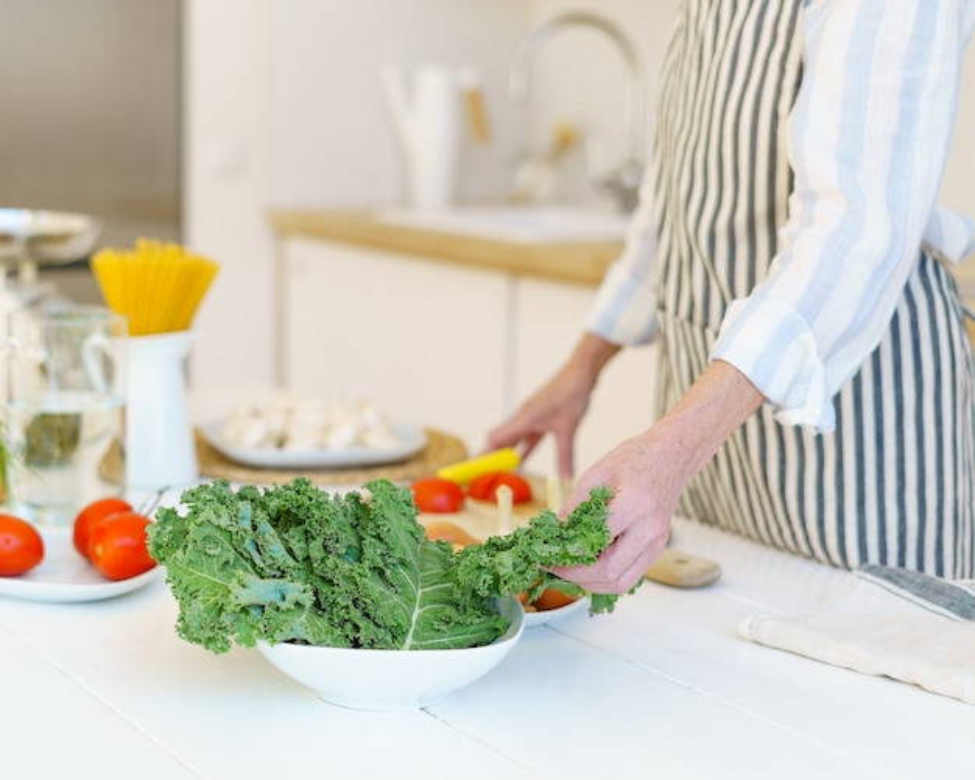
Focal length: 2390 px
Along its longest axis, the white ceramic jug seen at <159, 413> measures 16 cm.
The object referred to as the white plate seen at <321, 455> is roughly 24 cm long.
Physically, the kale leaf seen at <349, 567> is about 36 cm in length.
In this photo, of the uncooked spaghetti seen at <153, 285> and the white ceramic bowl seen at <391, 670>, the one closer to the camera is the white ceramic bowl.
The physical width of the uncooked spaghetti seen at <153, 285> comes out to 12 cm.
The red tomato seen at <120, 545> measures 5 cm across.
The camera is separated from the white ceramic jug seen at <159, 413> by 252 cm.
